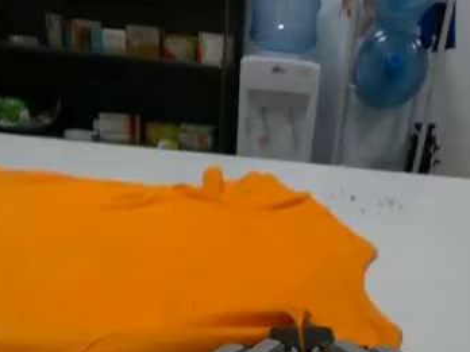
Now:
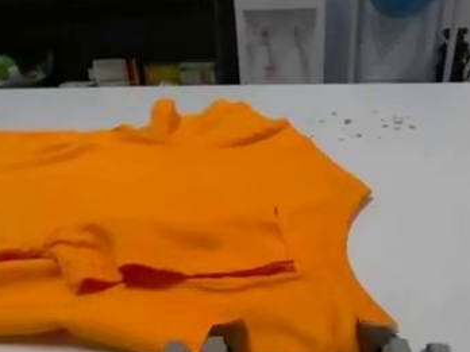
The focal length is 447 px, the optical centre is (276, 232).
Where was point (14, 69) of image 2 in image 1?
[25, 112]
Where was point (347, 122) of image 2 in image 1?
[352, 198]
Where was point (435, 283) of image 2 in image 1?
[425, 316]
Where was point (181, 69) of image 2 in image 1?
[181, 130]
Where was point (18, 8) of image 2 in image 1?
[34, 59]
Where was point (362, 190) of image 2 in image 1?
[372, 250]
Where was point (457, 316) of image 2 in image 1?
[440, 336]
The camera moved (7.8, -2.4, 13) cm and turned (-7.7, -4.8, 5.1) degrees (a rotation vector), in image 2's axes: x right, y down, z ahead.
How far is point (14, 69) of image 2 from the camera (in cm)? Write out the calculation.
In image 1: (25, 112)
Lens distortion: small
With the camera's turn undone = (25, 112) rotated by (7.7, 4.8, -5.1) degrees = (51, 73)
Disparity in x = 51 - 14 = 37 px
Pixels from centre = 51 - 276 = -225 px
Depth = (focal length · move right - pixels from centre · move ahead) / disparity = (447 · 7.8 - (-225) · 13) / 37 = (3486.6 - (-2925)) / 37 = 6411.6 / 37 = 173.3 cm
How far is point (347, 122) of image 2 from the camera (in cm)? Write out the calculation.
In image 1: (352, 198)
Lens distortion: small
With the camera's turn undone = (352, 198) rotated by (7.7, 4.8, -5.1) degrees = (387, 127)
Disparity in x = 387 - 347 = 40 px
Pixels from centre = 387 - 276 = 111 px
Depth = (focal length · move right - pixels from centre · move ahead) / disparity = (447 · 7.8 - 111 · 13) / 40 = (3486.6 - 1443) / 40 = 2043.6 / 40 = 51.1 cm
